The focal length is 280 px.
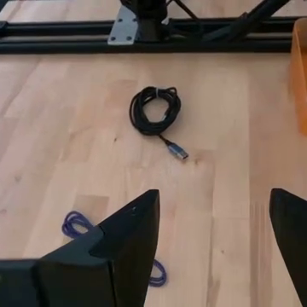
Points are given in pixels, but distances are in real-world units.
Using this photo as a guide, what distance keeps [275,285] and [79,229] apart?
0.793ft

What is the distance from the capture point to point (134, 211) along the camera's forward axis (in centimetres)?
8.5

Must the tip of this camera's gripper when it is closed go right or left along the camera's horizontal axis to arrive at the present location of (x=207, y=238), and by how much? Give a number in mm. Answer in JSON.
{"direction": "right", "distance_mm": 41}

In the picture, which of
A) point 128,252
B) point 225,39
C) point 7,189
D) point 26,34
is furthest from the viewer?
point 26,34

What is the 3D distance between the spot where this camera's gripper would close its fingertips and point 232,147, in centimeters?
28.7

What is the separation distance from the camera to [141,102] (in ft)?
1.431

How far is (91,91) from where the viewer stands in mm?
492

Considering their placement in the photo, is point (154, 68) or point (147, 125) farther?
point (154, 68)

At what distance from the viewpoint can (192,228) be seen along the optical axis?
33.2 centimetres

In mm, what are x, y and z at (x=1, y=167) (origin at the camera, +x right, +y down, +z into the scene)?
(-227, 21, 445)

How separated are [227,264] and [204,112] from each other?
8.71 inches

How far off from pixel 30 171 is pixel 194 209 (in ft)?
0.817

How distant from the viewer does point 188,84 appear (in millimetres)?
456

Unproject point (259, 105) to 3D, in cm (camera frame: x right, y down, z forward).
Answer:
(16.3, -7.4, 40.7)

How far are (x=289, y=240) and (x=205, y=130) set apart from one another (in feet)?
1.073

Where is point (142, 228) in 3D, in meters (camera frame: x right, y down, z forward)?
(-0.003, 0.022, 0.082)

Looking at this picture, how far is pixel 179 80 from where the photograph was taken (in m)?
0.465

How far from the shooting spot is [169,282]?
1.002 feet

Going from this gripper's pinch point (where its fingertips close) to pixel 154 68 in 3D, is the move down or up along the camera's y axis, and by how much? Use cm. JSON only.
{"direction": "up", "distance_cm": 17.0}

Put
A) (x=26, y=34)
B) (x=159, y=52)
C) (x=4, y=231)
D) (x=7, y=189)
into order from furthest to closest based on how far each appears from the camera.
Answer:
(x=26, y=34) > (x=159, y=52) > (x=7, y=189) > (x=4, y=231)

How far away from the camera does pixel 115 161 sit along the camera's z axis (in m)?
0.408

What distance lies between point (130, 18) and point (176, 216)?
39.3cm

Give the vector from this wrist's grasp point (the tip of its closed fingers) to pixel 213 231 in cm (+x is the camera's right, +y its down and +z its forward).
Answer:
(4.9, 7.4, 21.8)

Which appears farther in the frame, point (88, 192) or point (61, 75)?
point (61, 75)

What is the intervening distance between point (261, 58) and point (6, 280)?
0.498m

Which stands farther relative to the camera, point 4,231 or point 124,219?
point 4,231

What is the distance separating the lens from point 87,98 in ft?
1.594
